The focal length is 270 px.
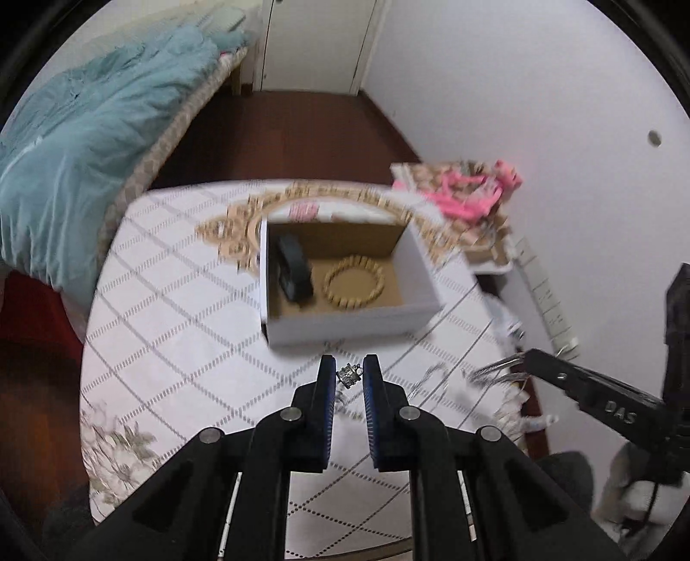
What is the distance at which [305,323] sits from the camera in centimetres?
22.9

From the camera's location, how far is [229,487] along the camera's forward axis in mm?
52

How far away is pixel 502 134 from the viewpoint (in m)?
0.747

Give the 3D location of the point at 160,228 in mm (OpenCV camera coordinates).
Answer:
(-277, -96, 314)

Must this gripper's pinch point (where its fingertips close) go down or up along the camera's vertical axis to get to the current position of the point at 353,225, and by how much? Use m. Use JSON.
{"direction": "up", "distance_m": 0.115}

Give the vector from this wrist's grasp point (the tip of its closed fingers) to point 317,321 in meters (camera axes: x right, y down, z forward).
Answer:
(-0.026, -0.010, 0.102)

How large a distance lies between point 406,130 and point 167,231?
1548 mm

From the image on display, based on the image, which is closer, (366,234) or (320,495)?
(320,495)

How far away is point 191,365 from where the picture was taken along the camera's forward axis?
0.792ft

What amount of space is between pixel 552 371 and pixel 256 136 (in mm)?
1604

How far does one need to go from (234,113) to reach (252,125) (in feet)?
0.925

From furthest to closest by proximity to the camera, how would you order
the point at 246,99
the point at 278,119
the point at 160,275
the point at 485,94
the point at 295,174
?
the point at 246,99 → the point at 278,119 → the point at 295,174 → the point at 485,94 → the point at 160,275

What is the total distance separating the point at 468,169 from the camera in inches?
35.90

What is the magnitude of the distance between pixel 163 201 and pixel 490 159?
107.3cm

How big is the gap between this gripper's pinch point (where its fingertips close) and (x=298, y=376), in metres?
0.153

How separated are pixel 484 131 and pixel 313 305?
3.401ft

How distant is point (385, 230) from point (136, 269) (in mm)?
339

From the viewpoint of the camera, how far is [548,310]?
0.685m

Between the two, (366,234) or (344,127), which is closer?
(366,234)

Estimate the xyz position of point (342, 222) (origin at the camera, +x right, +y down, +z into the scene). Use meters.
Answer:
(-0.005, -0.081, 0.298)

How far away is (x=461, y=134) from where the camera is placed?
961mm

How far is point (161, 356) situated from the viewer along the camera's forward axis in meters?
0.235

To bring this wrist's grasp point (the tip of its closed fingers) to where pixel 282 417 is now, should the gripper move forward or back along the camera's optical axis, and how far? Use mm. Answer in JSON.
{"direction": "back", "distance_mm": 60}

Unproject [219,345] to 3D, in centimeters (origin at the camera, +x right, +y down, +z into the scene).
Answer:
(-13.8, 5.6, 26.1)

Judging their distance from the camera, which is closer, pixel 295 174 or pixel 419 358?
pixel 419 358

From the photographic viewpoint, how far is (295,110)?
60.14 inches

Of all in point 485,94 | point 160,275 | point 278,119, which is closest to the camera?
point 160,275
